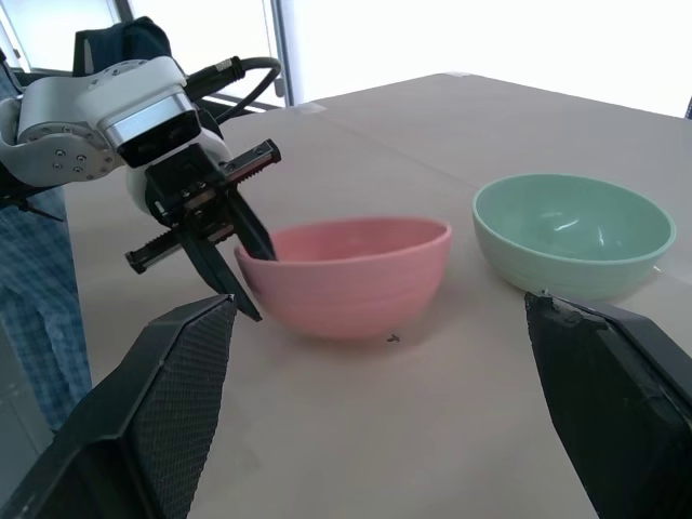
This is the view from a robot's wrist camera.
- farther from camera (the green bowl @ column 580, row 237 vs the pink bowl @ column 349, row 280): The green bowl.
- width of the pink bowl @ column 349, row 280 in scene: 11.3 cm.
